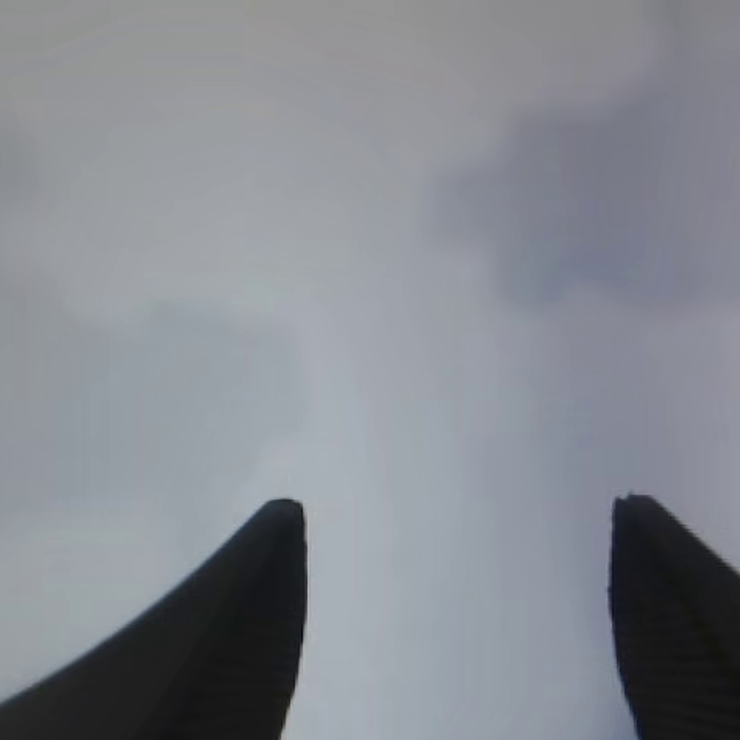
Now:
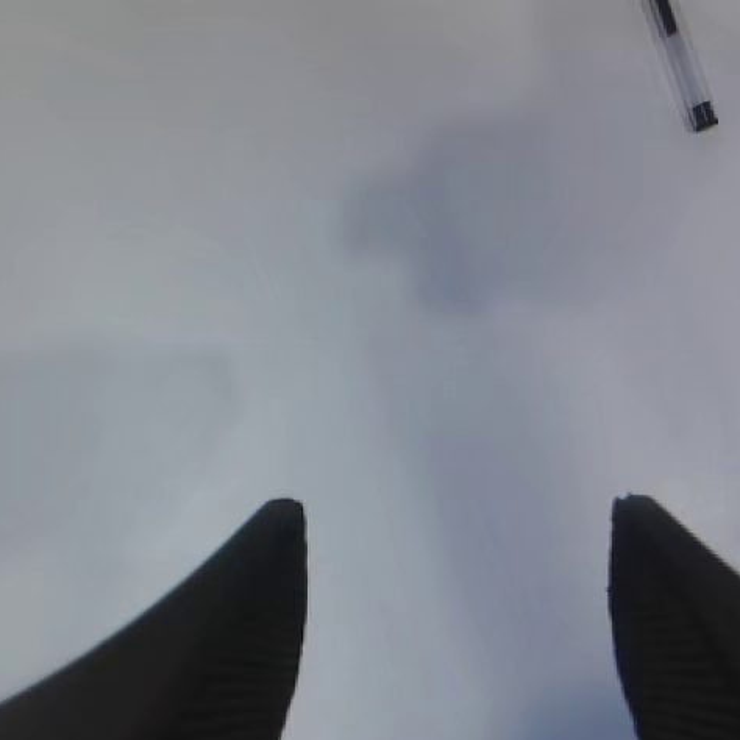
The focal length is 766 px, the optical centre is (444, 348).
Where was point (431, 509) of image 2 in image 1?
[558, 493]
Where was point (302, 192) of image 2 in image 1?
[451, 166]
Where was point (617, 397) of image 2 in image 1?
out of view
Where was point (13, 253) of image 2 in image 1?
[177, 212]
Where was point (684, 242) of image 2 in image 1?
out of view
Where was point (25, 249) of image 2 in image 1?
[189, 208]
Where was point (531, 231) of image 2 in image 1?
[683, 217]
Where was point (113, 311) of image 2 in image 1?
[264, 273]
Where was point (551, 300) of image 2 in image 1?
[699, 290]
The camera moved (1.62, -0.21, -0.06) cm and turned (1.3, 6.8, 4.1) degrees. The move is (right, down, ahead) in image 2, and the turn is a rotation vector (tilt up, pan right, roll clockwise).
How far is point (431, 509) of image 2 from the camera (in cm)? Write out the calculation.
Same point in image 1: (558, 493)
Lens distortion: small
Without the rotation = (558, 493) rotated by (-1.3, -6.8, -4.1) degrees = (477, 504)
Parallax in x = 477 − 431 = 46 px
Pixels from centre = 477 − 444 = 33 px
Depth = (focal length × move right − pixels from centre × move ahead) / parallax = (766 × 1.62 − 33 × (-0.06)) / 46 = (1240.92 − (-1.98)) / 46 = 1242.9 / 46 = 27.0 cm
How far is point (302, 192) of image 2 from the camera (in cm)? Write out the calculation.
Same point in image 1: (451, 166)
Lens distortion: small
Without the rotation = (451, 166) rotated by (-1.3, -6.8, -4.1) degrees = (348, 186)
Parallax in x = 348 − 302 = 46 px
Pixels from centre = 348 − 444 = -96 px
Depth = (focal length × move right − pixels from centre × move ahead) / parallax = (766 × 1.62 − (-96) × (-0.06)) / 46 = (1240.92 − 5.76) / 46 = 1235.16 / 46 = 26.9 cm
